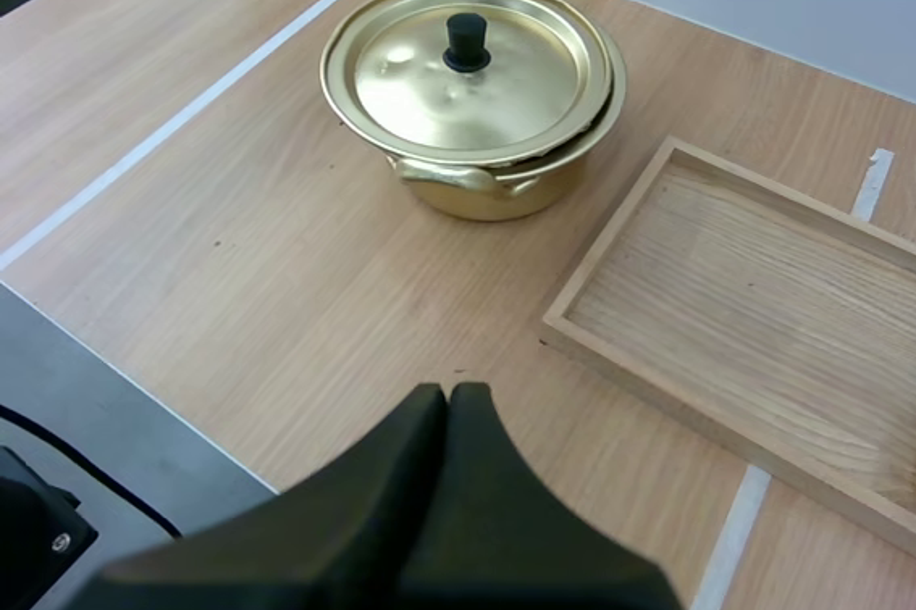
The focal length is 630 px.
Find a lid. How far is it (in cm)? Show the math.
Location: (482, 71)
Endpoints: (322, 71), (611, 71)
Size in pixels = 611 - 322 = 289 px
Actual size ≈ 17.0 cm
Depth = focal length · actual size / size in pixels = 630 · 17.0 / 289 = 37.1 cm
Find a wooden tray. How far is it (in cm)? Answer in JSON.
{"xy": [781, 323], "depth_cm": 35.1}
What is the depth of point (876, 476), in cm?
30.5
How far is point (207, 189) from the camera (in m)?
0.42
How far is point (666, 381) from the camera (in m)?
0.32
